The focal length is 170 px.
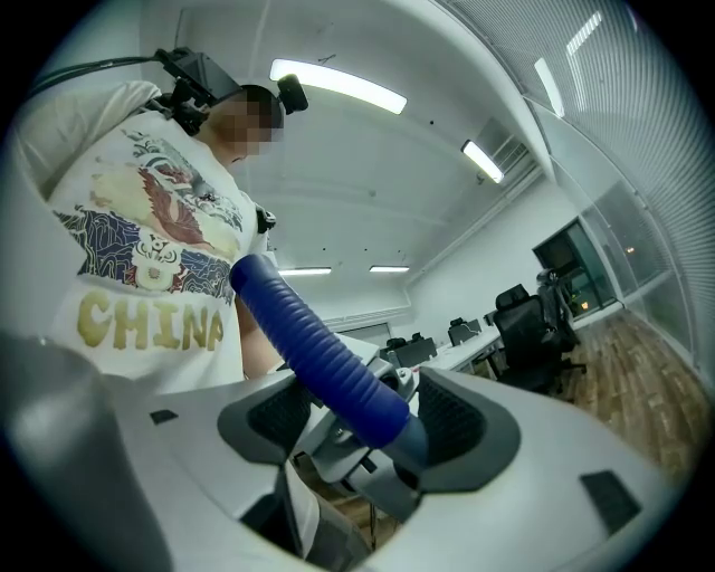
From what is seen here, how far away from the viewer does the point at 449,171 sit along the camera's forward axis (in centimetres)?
279.8

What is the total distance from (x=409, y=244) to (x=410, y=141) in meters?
2.81

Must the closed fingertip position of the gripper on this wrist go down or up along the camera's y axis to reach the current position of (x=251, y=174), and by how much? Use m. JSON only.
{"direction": "up", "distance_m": 1.775}

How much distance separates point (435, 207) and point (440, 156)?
1.26 metres

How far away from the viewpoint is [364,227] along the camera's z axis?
3769 mm

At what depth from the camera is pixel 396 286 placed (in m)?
6.11

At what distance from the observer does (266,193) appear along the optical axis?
2.41 metres

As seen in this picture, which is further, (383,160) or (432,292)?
(432,292)

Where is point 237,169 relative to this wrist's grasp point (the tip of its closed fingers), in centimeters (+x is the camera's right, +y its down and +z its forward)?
(-182.3, -180.1, 176.2)

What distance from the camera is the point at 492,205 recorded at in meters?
3.07

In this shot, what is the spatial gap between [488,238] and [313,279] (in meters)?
4.95

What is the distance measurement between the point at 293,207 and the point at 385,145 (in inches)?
75.85

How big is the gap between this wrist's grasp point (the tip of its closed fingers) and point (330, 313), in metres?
4.89

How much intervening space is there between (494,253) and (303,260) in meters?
4.79

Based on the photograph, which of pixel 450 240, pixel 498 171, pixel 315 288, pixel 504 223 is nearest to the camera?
pixel 498 171

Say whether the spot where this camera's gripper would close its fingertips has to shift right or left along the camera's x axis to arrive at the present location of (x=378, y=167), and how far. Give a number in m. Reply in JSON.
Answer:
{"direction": "right", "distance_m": 0.311}

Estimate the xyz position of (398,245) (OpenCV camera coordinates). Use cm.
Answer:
(106.8, -117.7, 463.5)

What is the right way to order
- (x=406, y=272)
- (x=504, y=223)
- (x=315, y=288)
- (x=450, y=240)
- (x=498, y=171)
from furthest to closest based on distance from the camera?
1. (x=406, y=272)
2. (x=315, y=288)
3. (x=450, y=240)
4. (x=504, y=223)
5. (x=498, y=171)

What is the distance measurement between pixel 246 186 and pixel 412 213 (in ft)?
11.18

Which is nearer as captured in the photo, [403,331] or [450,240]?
[450,240]

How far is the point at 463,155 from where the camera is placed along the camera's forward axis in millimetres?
2483

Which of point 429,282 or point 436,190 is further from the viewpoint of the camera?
point 429,282

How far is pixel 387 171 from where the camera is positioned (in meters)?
2.65

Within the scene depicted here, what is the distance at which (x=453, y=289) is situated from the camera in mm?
4501

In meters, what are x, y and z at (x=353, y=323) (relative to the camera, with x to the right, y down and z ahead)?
(-0.210, 1.108, 4.997)

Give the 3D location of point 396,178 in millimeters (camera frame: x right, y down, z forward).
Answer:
(664, -2035, 2805)

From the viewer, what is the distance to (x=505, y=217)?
9.928 ft
